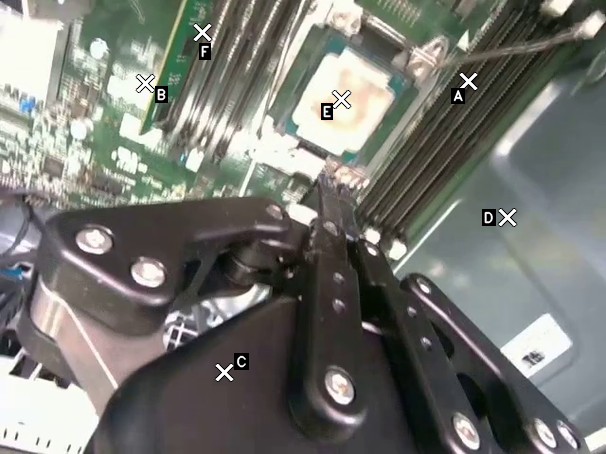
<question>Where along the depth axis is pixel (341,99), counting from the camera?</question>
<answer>7.6 inches</answer>
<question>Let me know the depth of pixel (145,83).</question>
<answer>7.7 inches</answer>
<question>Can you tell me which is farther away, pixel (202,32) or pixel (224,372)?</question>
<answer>pixel (202,32)</answer>
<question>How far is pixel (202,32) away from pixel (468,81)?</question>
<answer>5.4 inches</answer>
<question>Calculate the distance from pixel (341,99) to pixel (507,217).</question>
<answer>4.1 inches</answer>
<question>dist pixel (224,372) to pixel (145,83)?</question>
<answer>7.1 inches</answer>
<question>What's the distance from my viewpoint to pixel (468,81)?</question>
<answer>7.7 inches</answer>
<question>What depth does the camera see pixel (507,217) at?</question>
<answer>7.5 inches</answer>
